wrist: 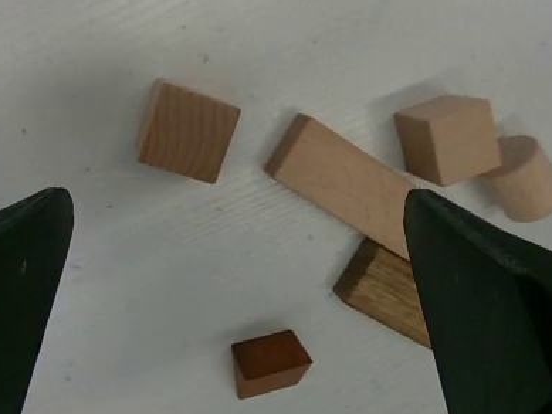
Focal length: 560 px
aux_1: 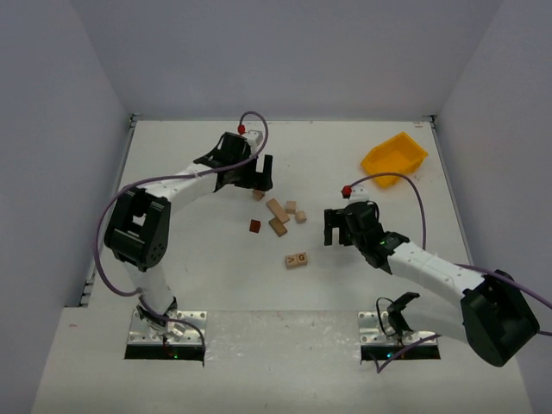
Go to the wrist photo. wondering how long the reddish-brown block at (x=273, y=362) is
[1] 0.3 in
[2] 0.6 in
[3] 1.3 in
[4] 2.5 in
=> 3
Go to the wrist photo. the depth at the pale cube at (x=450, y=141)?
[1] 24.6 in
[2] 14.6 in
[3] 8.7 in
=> 3
